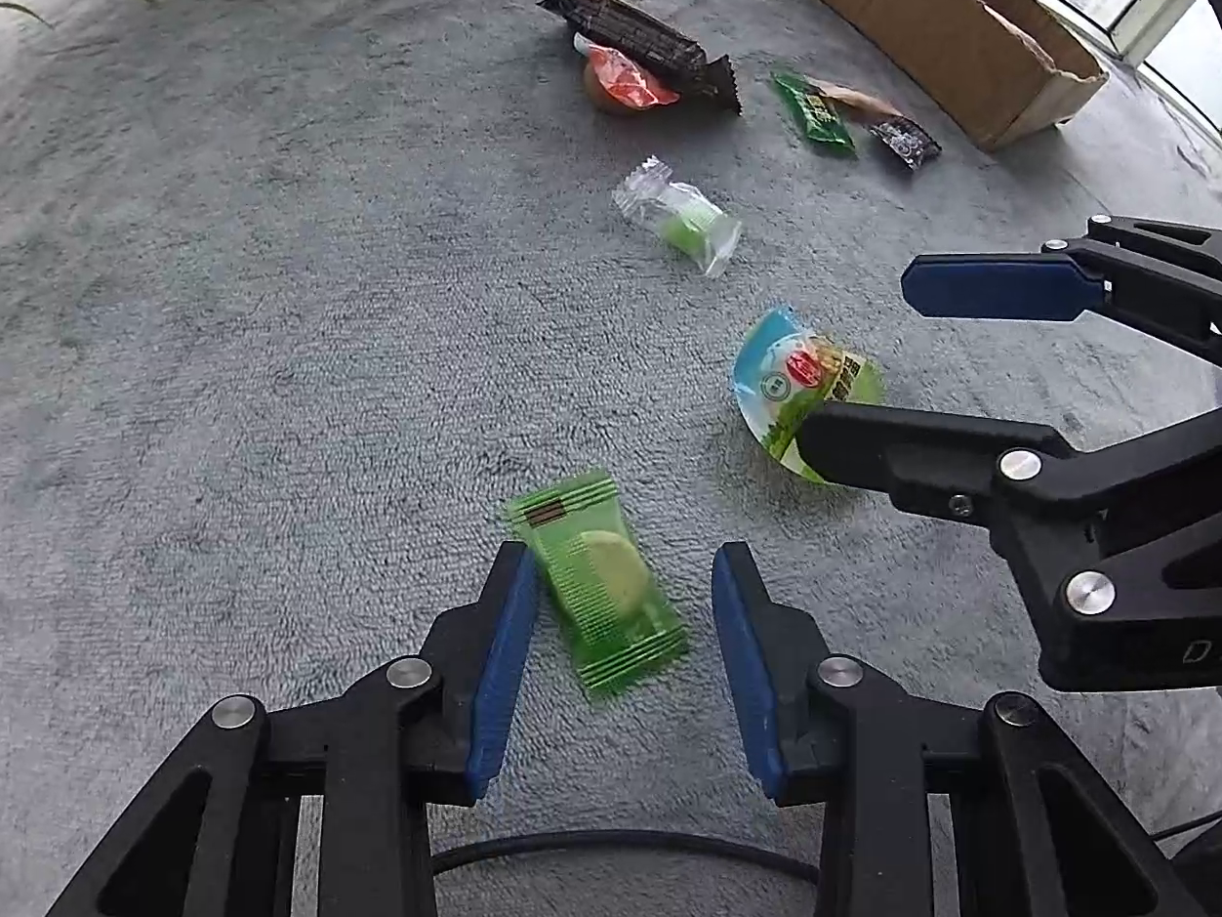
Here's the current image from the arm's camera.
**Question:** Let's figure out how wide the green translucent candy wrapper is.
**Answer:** 2.2 centimetres

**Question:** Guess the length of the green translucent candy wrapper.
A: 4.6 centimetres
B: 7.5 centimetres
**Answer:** A

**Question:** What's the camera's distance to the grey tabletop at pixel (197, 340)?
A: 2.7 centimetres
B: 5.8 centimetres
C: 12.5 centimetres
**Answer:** C

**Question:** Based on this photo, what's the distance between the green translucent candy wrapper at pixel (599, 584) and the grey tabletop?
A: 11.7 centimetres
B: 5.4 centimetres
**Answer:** A

